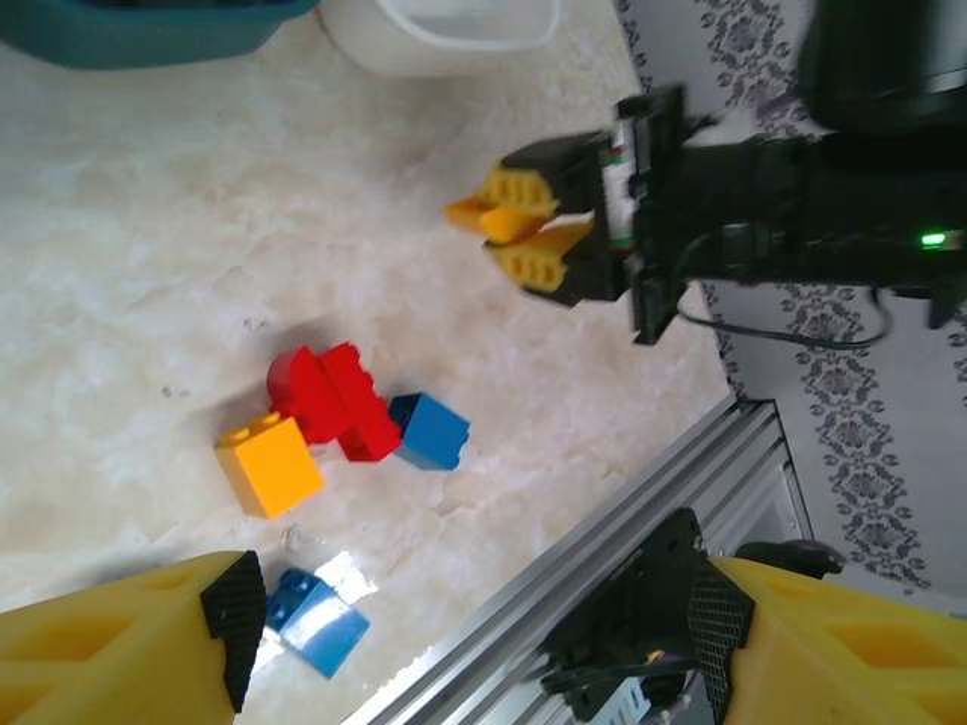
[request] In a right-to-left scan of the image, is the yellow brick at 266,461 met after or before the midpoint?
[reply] After.
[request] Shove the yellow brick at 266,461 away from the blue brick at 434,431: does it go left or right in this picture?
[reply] Left.
